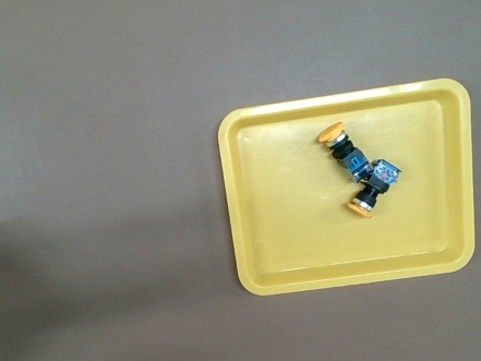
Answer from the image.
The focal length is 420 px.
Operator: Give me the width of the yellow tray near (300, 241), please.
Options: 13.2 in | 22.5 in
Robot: 13.2 in
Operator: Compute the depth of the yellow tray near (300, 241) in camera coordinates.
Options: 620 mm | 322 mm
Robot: 620 mm
